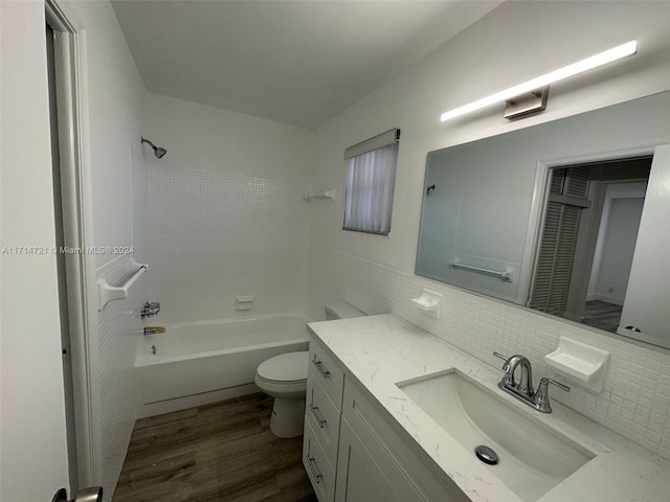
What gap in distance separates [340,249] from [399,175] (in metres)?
0.86

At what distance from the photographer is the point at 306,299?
3.01 metres

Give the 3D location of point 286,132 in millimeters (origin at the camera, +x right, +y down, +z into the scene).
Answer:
(-491, -1198, 2709)

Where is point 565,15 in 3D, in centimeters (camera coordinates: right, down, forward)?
(78, -80, 91)

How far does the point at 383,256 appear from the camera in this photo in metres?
1.77

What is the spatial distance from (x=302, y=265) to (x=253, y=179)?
1.03 meters

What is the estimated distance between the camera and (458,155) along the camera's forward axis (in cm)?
129

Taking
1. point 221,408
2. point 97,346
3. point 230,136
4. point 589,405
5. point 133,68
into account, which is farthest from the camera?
point 230,136

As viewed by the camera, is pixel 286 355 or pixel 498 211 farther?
pixel 286 355

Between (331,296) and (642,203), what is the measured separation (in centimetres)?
197

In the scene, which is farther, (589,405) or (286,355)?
(286,355)

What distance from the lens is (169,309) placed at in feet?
8.05

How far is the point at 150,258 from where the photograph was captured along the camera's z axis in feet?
7.62

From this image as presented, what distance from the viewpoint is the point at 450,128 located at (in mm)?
1320

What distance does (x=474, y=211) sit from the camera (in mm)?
1226

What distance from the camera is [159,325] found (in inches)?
95.7

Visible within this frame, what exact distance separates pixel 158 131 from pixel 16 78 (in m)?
2.30

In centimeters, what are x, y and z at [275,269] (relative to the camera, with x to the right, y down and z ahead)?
(-64, 20, 289)

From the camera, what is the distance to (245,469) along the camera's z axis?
1531 mm

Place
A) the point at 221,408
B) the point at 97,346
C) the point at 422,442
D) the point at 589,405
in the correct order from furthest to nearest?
the point at 221,408 > the point at 97,346 > the point at 589,405 > the point at 422,442

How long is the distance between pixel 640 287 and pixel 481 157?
2.32 ft

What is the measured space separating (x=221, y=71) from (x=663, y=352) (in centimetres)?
243

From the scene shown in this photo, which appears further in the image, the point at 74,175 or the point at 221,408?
the point at 221,408
